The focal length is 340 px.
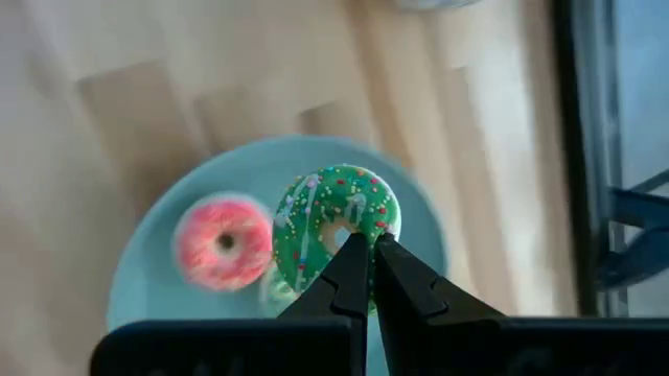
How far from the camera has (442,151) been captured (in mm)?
219

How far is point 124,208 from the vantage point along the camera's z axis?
6.56 inches

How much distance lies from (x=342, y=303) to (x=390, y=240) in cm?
3.9

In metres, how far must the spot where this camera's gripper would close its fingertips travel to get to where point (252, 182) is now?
0.09

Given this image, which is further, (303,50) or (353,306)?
(303,50)

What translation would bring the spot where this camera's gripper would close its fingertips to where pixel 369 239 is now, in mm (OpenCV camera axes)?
(-2, -3, -7)

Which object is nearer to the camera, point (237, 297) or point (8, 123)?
point (8, 123)

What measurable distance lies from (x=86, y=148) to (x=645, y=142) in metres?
0.38

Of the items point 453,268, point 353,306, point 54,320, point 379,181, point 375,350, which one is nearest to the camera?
point 353,306

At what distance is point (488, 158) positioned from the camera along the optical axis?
0.23m

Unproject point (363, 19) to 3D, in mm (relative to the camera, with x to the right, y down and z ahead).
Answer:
(13, -93, 186)

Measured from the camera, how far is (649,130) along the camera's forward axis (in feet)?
0.88

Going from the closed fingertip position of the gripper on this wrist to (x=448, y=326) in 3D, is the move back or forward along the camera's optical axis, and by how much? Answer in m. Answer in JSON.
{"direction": "back", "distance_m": 0.060}

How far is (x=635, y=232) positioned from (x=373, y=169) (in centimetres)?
24.6

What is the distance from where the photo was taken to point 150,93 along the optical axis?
0.16 metres

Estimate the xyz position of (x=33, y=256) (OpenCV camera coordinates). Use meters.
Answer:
(-0.144, 0.032, 0.158)

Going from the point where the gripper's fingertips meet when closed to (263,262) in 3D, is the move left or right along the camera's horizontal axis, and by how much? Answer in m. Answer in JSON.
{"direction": "left", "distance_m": 0.050}

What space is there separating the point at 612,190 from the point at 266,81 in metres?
0.28

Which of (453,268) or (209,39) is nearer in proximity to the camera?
(209,39)

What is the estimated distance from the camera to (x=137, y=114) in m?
0.16

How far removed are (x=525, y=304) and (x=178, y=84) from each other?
0.29 metres

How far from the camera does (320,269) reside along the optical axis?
4.30 inches

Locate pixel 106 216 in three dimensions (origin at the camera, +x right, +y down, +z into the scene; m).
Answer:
(-0.115, 0.014, 0.165)

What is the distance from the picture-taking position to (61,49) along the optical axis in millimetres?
147

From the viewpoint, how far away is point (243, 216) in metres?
0.17

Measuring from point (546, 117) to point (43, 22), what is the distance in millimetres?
291

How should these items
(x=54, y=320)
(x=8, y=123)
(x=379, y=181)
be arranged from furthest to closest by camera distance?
(x=54, y=320) → (x=8, y=123) → (x=379, y=181)
